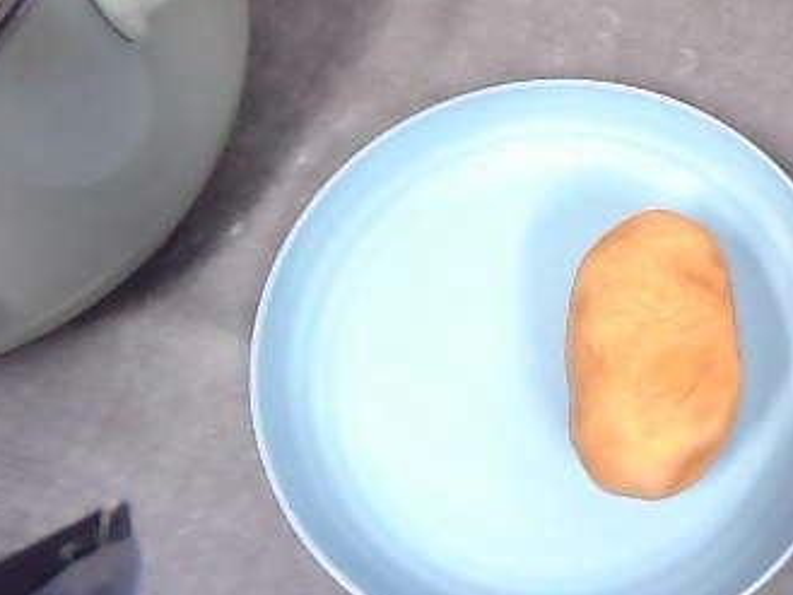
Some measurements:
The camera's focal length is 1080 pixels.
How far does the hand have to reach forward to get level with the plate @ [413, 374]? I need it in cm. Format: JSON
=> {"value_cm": 23}
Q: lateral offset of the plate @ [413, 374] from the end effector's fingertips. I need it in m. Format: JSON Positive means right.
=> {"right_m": -0.03}
